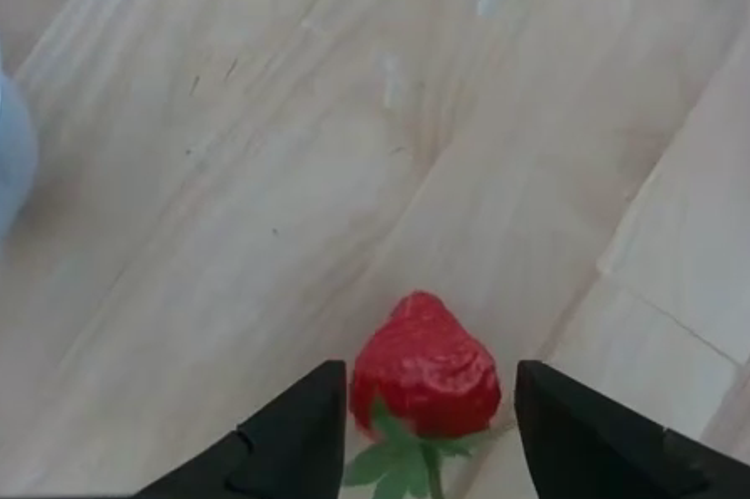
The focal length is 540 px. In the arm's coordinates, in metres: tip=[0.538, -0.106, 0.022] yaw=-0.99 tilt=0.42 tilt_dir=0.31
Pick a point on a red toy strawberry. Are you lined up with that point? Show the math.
Red toy strawberry: pixel (424, 365)
Where the gripper would land: (436, 388)
Gap right in the image: about -0.004 m
Gap up in the image: about 0.005 m
Image right, in the arm's axes = (cos(yaw), sin(yaw)) = (cos(-0.99), sin(-0.99)) = (0.549, -0.836)
Image up, in the arm's axes = (-sin(yaw), cos(yaw)) = (0.836, 0.549)
Move = gap right * image right + gap up * image up = -0.004 * (0.549, -0.836) + 0.005 * (0.836, 0.549) = (0.002, 0.006) m
Target = tip + move = (0.538, -0.106) + (0.002, 0.006) = (0.540, -0.100) m
Distance to move = sqrt(0.002^2 + 0.006^2) = 0.006 m
Lined up (within 0.02 m)? 0.006 < 0.02, so yes
